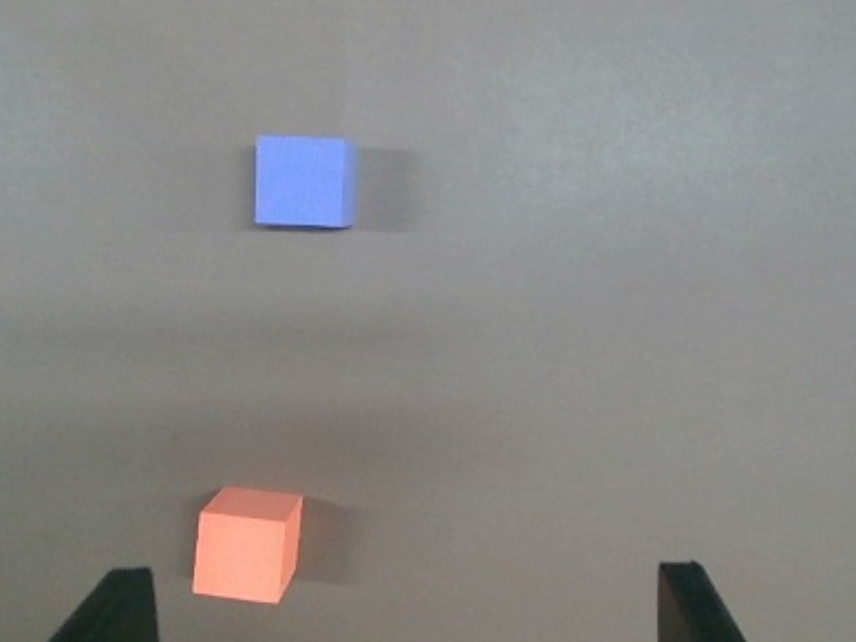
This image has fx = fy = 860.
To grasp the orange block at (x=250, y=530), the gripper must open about 69 millimetres.
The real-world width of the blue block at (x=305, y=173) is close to 65 millimetres.
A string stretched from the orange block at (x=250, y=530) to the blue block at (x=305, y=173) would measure 251 millimetres.
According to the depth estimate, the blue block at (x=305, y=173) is 574 millimetres from the camera.
